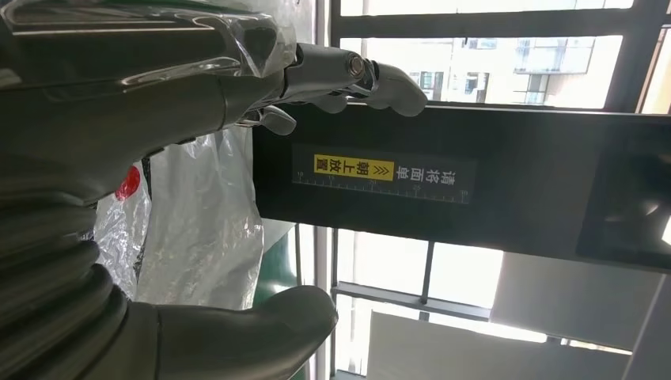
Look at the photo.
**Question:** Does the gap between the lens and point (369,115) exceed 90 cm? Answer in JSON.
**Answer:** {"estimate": false}

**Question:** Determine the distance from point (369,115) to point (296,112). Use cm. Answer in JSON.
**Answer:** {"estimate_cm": 9.0}

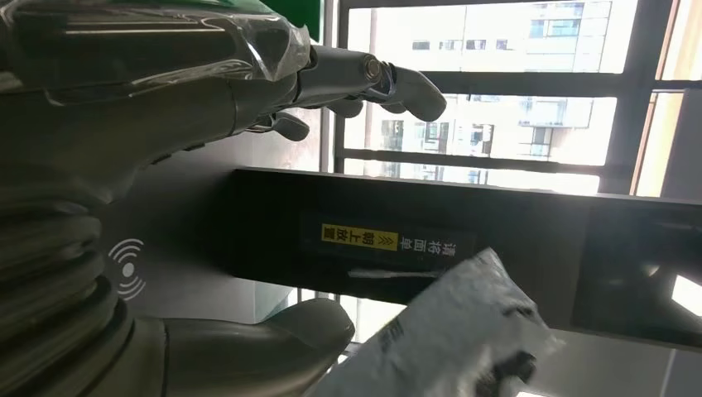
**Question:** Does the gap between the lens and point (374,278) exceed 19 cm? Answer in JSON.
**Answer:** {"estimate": true}

